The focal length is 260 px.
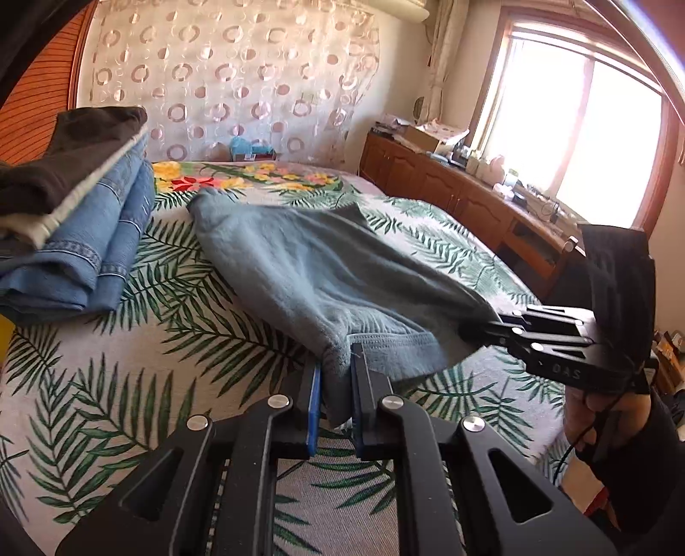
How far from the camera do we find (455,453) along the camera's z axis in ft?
0.201

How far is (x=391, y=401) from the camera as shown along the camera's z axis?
0.250ft

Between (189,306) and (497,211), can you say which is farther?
(497,211)

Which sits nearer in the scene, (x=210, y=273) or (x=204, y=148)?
(x=210, y=273)

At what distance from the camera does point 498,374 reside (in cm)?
21.6

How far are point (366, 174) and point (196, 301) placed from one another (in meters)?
2.268

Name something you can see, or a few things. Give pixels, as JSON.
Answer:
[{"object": "pants", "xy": [308, 278]}]

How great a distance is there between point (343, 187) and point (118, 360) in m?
1.282

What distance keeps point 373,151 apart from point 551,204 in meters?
1.485

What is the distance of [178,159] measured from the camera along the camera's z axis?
1.562m

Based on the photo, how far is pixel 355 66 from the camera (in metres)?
1.573

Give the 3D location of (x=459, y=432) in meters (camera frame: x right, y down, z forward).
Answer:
(0.036, 0.042, 0.064)

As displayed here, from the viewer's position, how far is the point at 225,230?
20.7 cm

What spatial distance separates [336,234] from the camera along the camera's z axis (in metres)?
0.235

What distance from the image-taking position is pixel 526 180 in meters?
1.434

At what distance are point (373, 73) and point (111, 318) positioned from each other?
2423mm

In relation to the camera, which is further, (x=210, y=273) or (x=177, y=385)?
(x=210, y=273)

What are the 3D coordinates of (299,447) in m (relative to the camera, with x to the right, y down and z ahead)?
(-0.010, 0.044, 0.064)
